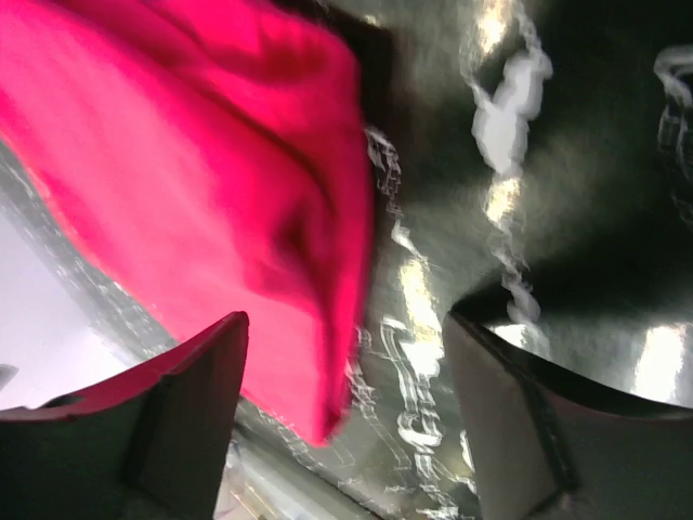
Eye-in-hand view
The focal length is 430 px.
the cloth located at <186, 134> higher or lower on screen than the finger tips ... higher
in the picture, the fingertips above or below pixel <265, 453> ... above
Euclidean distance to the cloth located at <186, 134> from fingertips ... 79 mm
